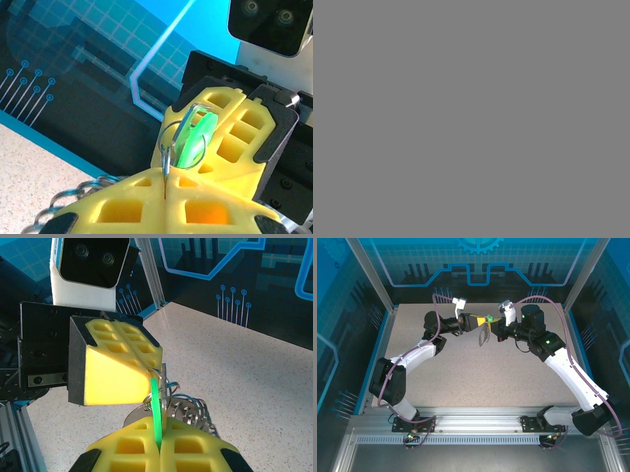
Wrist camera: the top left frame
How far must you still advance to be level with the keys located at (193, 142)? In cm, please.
1.4 cm.
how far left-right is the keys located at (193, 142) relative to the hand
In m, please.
Right: 0.010 m.
